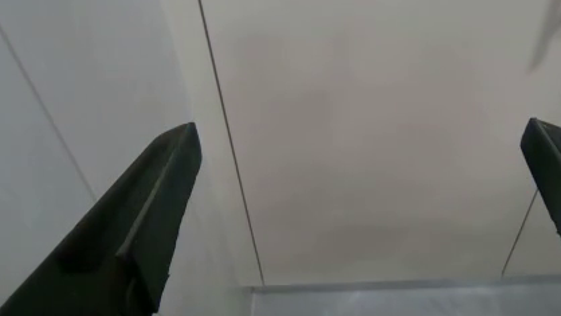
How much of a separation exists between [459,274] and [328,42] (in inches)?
18.91

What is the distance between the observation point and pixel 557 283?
2.454 ft

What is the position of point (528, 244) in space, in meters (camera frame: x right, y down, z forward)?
(0.379, 0.132, 0.625)

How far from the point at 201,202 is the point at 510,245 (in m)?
0.460

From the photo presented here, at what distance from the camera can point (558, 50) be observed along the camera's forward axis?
1.340 ft

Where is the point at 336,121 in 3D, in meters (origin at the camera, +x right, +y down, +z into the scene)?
(0.063, -0.040, 0.477)

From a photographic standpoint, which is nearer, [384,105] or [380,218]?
[384,105]

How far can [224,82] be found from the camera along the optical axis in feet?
1.461

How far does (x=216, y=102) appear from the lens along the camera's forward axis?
1.519ft

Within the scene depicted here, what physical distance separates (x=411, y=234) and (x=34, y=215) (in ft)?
1.646

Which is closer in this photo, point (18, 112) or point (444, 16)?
point (18, 112)

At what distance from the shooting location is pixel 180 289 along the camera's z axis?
43.7 cm

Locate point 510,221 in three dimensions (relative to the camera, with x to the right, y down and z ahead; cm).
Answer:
(33.0, 9.1, 59.0)

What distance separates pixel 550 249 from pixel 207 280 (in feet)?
1.689

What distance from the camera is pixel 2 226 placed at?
208 millimetres

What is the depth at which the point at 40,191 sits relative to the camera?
23.1 cm

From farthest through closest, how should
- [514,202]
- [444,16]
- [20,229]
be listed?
[514,202] → [444,16] → [20,229]

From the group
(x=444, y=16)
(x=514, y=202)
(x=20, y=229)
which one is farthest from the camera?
(x=514, y=202)

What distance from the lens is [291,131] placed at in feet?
1.597

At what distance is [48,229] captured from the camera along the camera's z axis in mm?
236

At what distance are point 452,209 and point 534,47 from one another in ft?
0.809

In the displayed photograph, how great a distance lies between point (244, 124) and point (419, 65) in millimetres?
194

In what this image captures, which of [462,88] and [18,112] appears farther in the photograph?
[462,88]
